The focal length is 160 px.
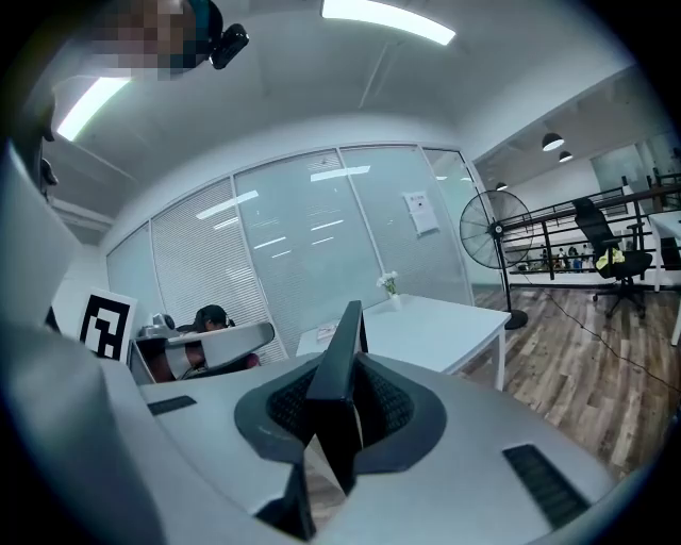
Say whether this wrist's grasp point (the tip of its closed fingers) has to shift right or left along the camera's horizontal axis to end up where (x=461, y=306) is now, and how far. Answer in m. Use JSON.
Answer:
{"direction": "right", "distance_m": 0.691}

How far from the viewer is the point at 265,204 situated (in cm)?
131.0

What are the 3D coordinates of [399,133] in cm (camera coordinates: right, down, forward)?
(72.3, -176.8, 160.4)

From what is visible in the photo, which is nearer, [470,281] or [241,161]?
[241,161]

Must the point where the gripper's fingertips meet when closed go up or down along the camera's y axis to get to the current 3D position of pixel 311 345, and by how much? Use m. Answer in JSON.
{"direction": "down", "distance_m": 0.437}

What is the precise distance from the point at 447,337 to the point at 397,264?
3.334ft

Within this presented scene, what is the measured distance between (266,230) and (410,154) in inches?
73.29

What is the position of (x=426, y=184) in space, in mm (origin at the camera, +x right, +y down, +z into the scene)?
(987, -1040, 1639)

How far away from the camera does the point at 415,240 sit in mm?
1580

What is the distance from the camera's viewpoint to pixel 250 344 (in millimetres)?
130

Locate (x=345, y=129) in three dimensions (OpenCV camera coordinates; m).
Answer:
(0.031, -1.632, 1.475)

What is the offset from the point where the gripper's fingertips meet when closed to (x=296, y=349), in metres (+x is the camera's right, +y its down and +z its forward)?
(-0.405, 0.634, 1.217)

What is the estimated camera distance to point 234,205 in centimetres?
125.0

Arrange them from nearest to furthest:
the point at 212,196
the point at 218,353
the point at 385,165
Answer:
the point at 218,353 → the point at 212,196 → the point at 385,165

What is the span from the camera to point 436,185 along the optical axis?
5.469 ft

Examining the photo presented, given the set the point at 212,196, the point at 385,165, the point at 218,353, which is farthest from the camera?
the point at 385,165

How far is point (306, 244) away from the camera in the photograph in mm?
1372

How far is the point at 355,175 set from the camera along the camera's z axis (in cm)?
148.2

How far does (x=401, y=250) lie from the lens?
154.5cm

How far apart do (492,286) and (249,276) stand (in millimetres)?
3101

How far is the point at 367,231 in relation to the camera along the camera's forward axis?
58.31 inches

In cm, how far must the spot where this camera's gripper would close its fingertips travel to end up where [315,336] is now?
114.3

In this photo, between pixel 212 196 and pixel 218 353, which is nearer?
pixel 218 353

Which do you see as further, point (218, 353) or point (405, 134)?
point (405, 134)

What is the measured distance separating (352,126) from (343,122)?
118mm

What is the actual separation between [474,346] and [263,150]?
7.058 ft

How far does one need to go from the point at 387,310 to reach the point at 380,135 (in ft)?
6.434
